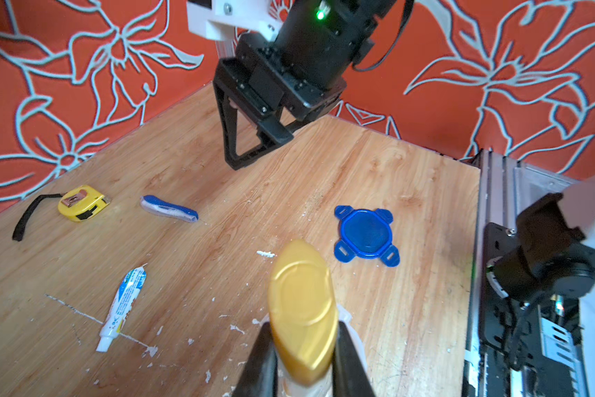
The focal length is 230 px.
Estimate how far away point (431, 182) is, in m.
0.471
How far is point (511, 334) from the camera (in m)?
0.302
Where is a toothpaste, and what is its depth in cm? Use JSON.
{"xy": [134, 278], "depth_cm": 31.6}
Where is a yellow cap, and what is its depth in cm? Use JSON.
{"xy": [301, 299], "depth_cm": 8.3}
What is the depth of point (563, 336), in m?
0.312
